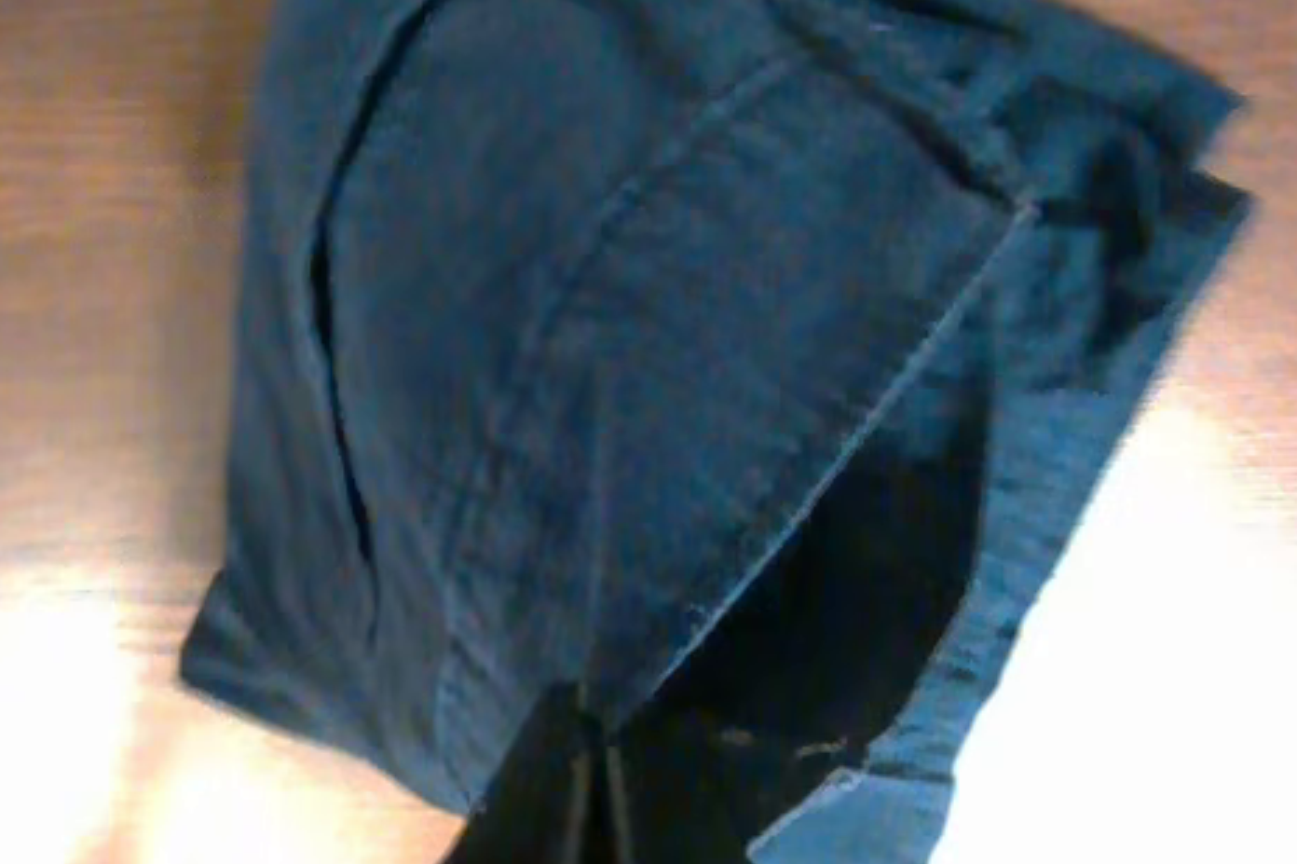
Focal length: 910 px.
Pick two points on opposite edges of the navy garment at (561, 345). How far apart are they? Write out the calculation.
Real span: about 29.0 cm
Endpoints: (244, 276), (1101, 464)
Span in pixels = sqrt((1101 - 244)^2 + (464 - 276)^2) = 877 px
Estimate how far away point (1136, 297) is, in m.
0.273
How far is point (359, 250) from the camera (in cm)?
28.9
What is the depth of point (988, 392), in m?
0.285
